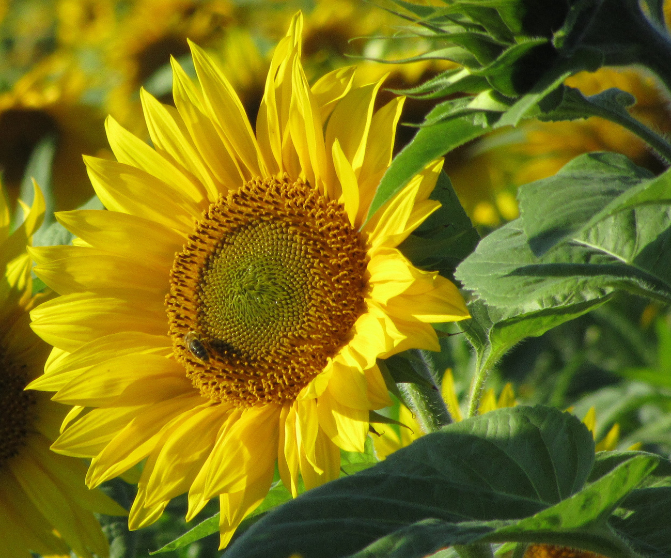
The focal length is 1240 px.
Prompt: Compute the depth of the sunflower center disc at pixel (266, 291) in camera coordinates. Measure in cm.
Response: roughly 56.2 cm

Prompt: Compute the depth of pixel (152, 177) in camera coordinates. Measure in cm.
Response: roughly 56.9 cm

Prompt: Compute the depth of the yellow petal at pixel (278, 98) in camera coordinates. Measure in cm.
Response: roughly 54.9 cm

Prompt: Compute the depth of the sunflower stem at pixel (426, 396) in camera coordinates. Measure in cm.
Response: roughly 52.5 cm

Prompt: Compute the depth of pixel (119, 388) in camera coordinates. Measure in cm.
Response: roughly 54.9 cm

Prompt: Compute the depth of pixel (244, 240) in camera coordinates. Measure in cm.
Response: roughly 58.6 cm

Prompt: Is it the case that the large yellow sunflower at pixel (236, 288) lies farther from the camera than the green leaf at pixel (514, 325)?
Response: yes

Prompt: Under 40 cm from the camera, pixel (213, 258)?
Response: no

